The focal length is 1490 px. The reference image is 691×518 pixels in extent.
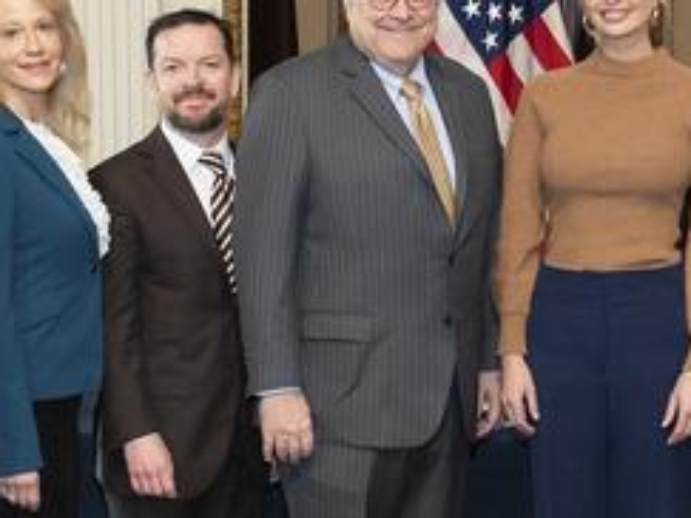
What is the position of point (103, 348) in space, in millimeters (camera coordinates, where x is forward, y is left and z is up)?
(2580, 413, -153)

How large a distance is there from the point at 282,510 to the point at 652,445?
0.85m

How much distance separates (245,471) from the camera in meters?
2.70

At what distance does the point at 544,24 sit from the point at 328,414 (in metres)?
2.46

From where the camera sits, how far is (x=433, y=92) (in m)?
2.64

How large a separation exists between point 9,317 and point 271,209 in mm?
457

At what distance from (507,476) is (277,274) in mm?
871

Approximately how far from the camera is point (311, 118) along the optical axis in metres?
2.53

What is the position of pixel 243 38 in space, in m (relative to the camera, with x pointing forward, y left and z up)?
(5.62, 0.38, 0.83)

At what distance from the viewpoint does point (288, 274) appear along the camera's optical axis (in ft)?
8.19

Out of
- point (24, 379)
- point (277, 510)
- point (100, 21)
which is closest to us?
point (24, 379)

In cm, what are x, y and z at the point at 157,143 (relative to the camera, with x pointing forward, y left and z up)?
(260, 32, 20)

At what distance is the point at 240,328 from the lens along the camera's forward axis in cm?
260

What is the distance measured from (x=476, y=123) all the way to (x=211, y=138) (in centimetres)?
47

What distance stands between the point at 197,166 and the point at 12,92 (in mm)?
335

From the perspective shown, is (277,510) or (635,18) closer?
(635,18)

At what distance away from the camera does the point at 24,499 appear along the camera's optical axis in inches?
96.3

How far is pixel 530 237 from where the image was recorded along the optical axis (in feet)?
8.73

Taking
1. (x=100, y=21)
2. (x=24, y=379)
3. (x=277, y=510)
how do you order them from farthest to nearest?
(x=100, y=21) > (x=277, y=510) > (x=24, y=379)

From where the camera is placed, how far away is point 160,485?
2.56m

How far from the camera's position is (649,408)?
2622 mm

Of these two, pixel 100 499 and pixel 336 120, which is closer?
pixel 336 120

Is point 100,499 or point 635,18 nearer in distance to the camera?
point 635,18
